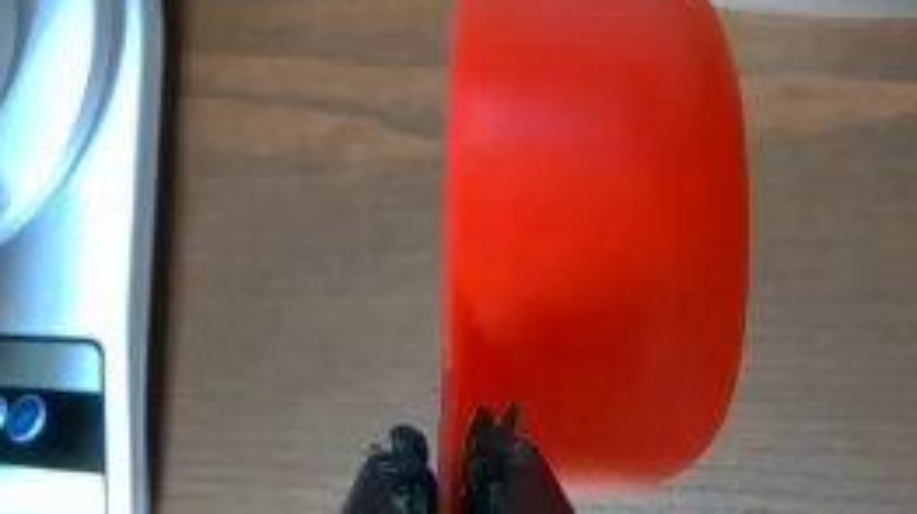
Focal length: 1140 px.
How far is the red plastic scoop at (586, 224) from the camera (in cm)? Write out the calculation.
Actual span ≈ 3.0 cm
Endpoints: (446, 222), (747, 228)
Span in the image = sqrt((747 - 446)^2 + (228 - 222)^2) = 301 px
Distance from the camera = focal length * actual span / span in the image = 1140 * 3.0 / 301 = 11.4 cm
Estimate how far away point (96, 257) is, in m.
0.329
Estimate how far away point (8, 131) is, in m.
0.326
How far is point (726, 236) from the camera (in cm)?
11.0
